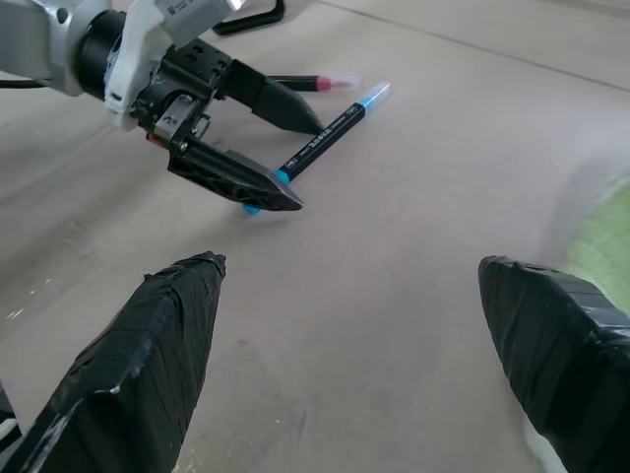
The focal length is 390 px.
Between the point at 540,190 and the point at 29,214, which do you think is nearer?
the point at 540,190

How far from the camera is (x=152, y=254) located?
22.0 centimetres

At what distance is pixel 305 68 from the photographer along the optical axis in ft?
1.03

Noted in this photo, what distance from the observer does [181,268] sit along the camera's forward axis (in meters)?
0.09

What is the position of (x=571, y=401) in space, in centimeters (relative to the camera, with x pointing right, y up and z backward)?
(4.4, -2.8, -6.5)

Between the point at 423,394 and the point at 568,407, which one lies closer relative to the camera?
the point at 568,407

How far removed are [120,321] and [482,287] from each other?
3.34 inches

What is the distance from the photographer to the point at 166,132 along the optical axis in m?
0.20

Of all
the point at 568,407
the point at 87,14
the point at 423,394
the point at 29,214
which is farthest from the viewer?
the point at 29,214

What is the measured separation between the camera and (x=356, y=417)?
0.508 ft

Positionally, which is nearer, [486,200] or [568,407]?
[568,407]

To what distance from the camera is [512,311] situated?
0.08 metres

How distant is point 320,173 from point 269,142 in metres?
0.05

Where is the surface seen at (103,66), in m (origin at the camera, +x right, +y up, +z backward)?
(-0.110, 0.091, -0.205)

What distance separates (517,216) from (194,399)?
178mm

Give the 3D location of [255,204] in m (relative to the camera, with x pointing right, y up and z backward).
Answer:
(-0.031, 0.018, -0.218)

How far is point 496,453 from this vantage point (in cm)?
13.7

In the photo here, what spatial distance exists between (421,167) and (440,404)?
0.13 metres

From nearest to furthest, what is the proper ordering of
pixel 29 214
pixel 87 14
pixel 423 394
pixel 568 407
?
pixel 568 407, pixel 423 394, pixel 87 14, pixel 29 214

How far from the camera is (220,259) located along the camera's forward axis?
0.11 meters

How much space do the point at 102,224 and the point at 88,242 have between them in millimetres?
15

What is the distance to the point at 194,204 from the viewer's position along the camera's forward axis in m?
0.24

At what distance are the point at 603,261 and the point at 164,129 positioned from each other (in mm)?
210
